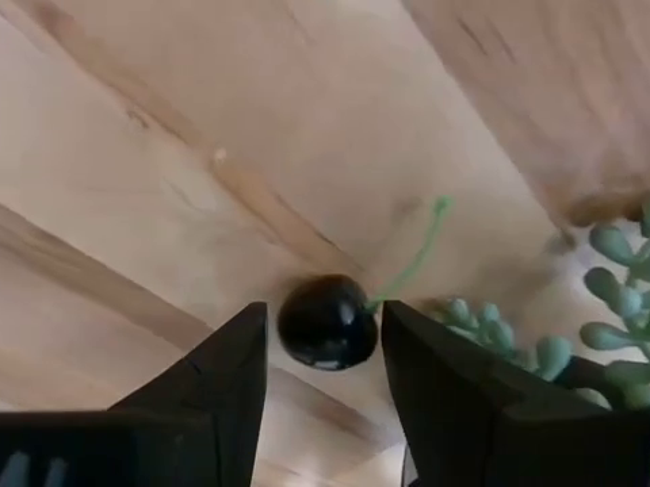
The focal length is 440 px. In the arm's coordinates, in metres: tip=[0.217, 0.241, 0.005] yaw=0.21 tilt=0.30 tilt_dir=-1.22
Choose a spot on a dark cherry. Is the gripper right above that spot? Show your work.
Dark cherry: at (324, 322)
Spot straight below the gripper: (329, 311)
Offset right in the picture ~ -0.001 m
Offset up in the picture ~ -0.003 m
Picture right, in the arm's axes = (cos(yaw), sin(yaw)) = (cos(0.21), sin(0.21)) = (0.978, 0.208)
Picture up, in the arm's axes = (-sin(yaw), cos(yaw)) = (-0.208, 0.978)
Move = offset right * picture right + offset up * picture up = -0.001 * (0.978, 0.208) + (-0.003) * (-0.208, 0.978) = (0.000, -0.003) m
Target = tip + move = (0.217, 0.241) + (0.000, -0.003) = (0.217, 0.238) m
Length of the move = sqrt(0.000**2 + (-0.003)**2) = 0.003 m
Lined up (within 0.02 m)? 0.003 < 0.02, so yes
